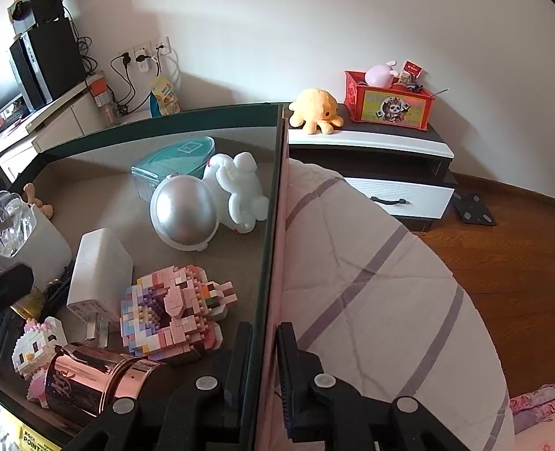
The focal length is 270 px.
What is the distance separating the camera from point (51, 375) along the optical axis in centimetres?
6.9

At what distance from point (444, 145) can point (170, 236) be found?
3.451ft

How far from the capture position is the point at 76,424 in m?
0.06

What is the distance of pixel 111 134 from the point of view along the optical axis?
0.21 meters

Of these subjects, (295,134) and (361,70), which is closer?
(295,134)

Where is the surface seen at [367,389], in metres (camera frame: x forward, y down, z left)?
(0.106, 0.075, -0.044)

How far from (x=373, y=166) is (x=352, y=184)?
0.345 ft

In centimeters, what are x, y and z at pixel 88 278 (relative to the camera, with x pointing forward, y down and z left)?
(10.9, 2.4, 9.4)

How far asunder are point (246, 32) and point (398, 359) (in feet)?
3.77

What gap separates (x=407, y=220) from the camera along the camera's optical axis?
1.06 metres

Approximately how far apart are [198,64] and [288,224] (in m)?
1.10

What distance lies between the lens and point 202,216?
0.15 m

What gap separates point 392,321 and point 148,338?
0.12 meters

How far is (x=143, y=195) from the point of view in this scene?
0.634 ft

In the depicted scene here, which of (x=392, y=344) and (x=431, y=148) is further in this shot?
(x=431, y=148)

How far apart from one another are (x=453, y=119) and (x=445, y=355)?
1.37 meters

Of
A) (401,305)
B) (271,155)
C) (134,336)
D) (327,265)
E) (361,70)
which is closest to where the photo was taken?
(134,336)

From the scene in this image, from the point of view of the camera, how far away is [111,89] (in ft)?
3.20

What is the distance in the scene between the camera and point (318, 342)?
12.5 cm

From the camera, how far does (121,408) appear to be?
54 mm

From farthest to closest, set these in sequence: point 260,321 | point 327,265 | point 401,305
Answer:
point 327,265 → point 401,305 → point 260,321

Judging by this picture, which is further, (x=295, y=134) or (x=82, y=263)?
(x=295, y=134)

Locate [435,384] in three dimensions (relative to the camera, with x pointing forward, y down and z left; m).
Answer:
(0.102, 0.076, -0.082)
